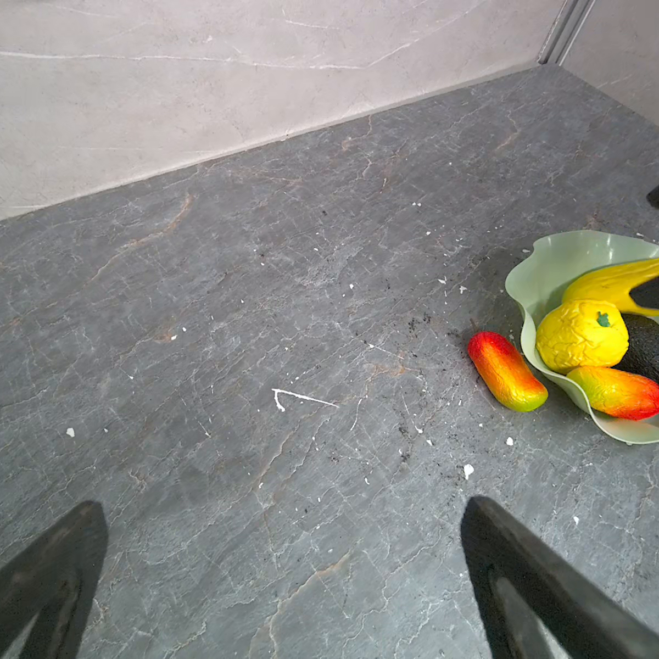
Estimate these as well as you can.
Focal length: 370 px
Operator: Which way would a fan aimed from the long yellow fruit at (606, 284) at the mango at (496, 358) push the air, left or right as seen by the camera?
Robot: Left.
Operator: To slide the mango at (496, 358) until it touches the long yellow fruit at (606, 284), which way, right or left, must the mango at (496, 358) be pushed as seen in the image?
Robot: Right.
